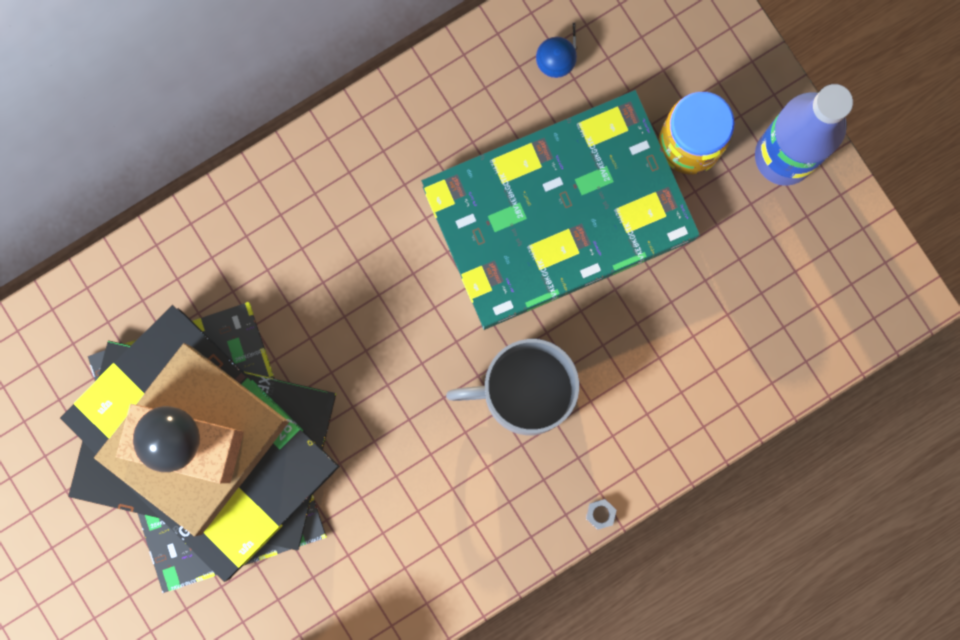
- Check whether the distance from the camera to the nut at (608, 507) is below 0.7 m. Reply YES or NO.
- NO
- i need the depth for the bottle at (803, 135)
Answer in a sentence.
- The bottle at (803, 135) sits 1.47 m from the camera.
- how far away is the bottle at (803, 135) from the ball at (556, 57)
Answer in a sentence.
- In the real scene, the ball at (556, 57) and the bottle at (803, 135) are separated by 0.27 m, point to point.
